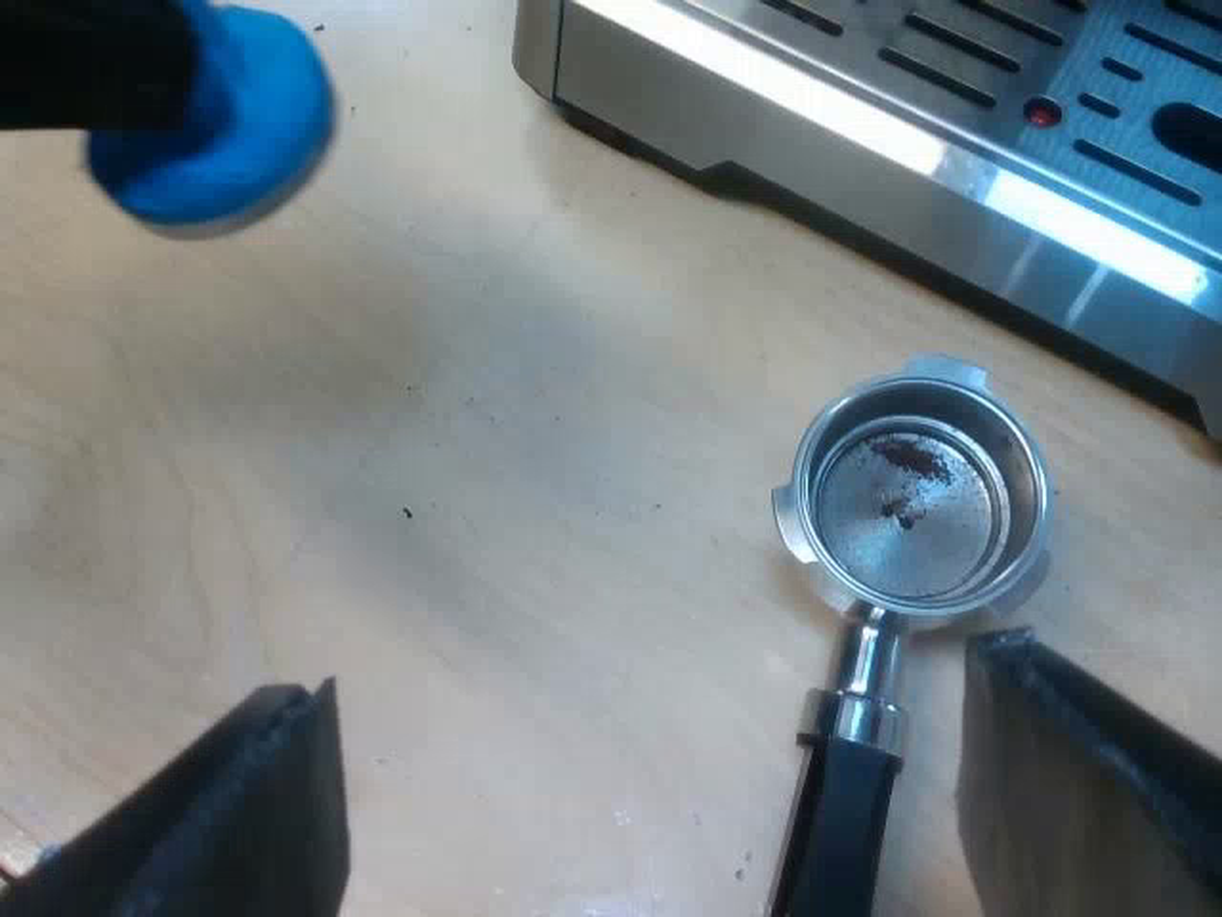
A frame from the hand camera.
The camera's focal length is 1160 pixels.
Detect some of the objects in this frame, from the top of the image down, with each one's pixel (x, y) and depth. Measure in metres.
- blue round object: [258, 113], 0.221 m
- silver espresso machine: [1054, 165], 0.322 m
- metal portafilter: [915, 499], 0.294 m

